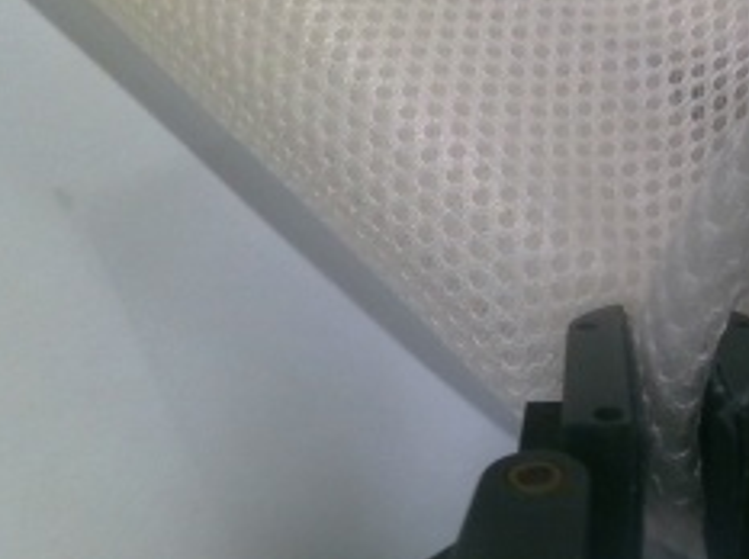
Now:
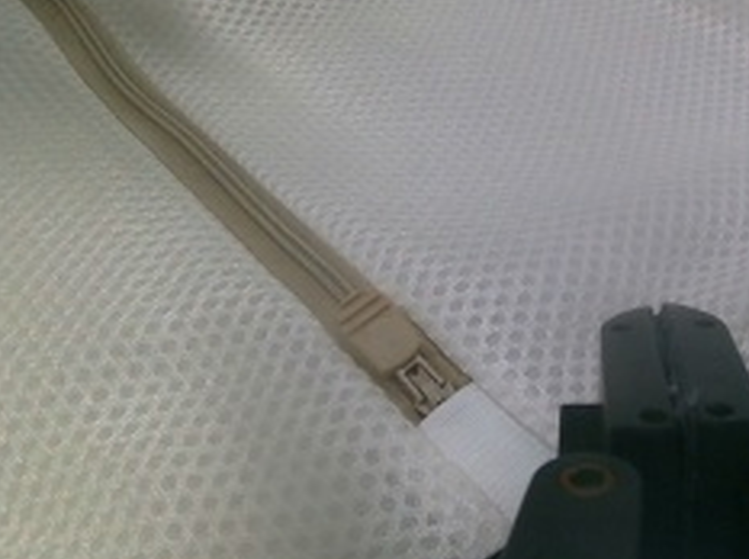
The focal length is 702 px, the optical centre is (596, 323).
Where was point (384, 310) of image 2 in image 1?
moved
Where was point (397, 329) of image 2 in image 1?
moved
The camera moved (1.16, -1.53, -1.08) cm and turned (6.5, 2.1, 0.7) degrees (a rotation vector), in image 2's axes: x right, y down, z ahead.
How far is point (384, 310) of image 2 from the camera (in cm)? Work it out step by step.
Same point in image 1: it moved, so can't triangulate
Depth ≈ 13.5 cm
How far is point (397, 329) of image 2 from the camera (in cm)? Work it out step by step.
Same point in image 1: it moved, so can't triangulate
Depth ≈ 13.0 cm
